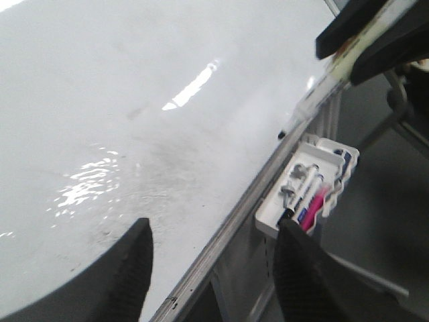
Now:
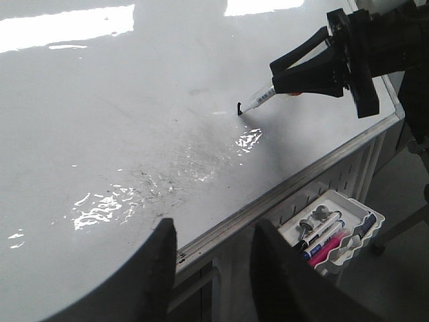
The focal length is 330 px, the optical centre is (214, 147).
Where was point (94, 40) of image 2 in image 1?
out of view
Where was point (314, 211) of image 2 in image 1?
[291, 172]
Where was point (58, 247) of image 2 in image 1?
out of view
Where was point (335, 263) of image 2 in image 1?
[322, 217]
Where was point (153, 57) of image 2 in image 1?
[73, 91]
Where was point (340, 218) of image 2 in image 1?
[319, 172]
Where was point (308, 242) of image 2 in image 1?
[293, 209]
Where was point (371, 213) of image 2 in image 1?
[345, 151]
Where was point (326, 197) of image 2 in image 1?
[300, 151]
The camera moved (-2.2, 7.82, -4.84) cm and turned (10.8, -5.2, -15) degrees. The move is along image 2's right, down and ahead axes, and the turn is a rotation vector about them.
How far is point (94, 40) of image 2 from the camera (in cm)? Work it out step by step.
In image 1: out of view, so can't triangulate
Estimated depth ≈ 32.8 cm
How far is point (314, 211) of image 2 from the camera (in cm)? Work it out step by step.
In image 1: (291, 172)
Lens distortion: small
Corrected for the turn = (291, 172) rotated by (-10.8, 5.2, 15) degrees = (309, 262)
Parallax in y = 262 - 211 = 51 px
Pixels from centre = 262 - 147 = 115 px
Depth = (focal length × move down - pixels from centre × move ahead) / parallax = (330 × 7.82 - 115 × (-4.84)) / 51 = (2580.6 - (-556.6)) / 51 = 3137.2 / 51 = 61.5 cm
